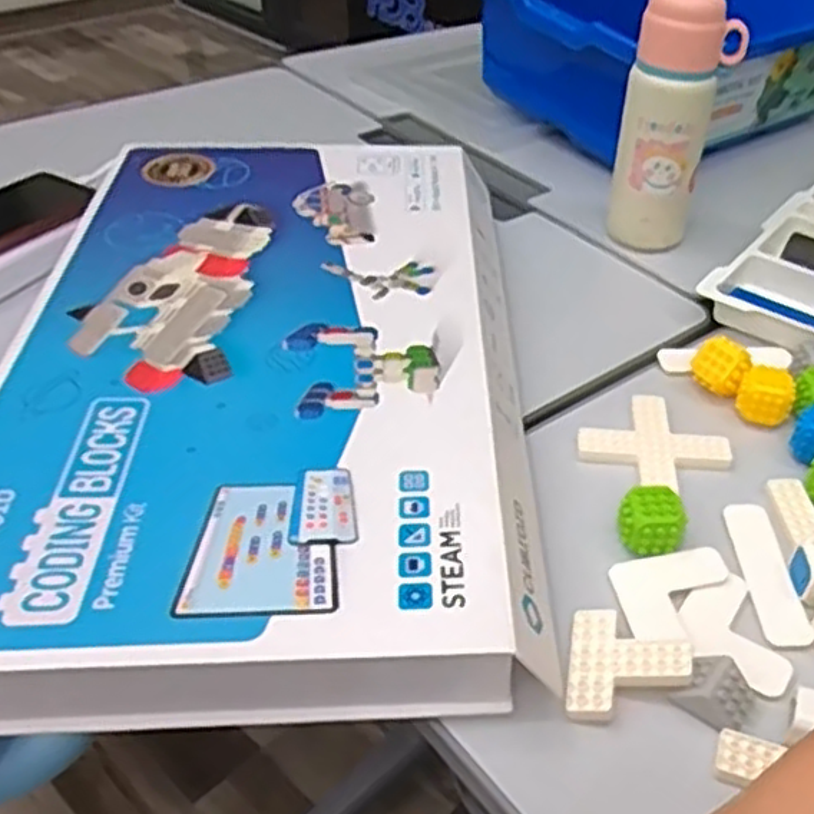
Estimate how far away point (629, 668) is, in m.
0.445
